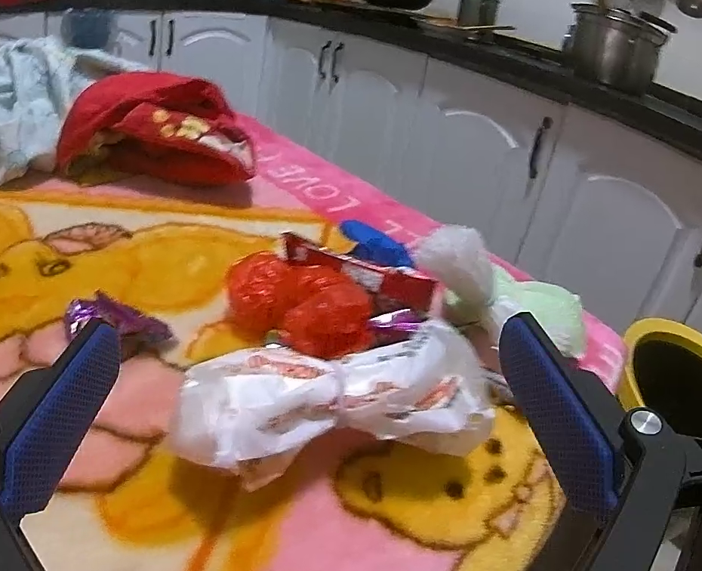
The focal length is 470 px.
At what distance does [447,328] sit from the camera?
0.245 meters

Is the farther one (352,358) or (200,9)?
(200,9)

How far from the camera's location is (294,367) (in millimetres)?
221

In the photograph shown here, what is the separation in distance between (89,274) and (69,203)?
12.9cm

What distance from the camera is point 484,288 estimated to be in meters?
0.323

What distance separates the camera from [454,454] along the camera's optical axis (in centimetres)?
25.3

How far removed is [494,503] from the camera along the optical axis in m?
0.244

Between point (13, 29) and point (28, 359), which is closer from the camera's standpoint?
point (28, 359)

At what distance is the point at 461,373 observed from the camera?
238mm

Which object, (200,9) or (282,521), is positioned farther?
(200,9)

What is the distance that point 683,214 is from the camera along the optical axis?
0.649 m

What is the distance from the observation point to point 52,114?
428 mm

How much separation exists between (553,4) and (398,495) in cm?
150.7

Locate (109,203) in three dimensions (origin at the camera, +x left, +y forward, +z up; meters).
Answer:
(0.245, 0.422, 0.077)

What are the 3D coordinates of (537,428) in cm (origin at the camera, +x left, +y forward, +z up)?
(-4.3, 9.9, -3.4)

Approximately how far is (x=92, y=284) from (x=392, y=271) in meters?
0.227

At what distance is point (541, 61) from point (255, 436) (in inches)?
42.56
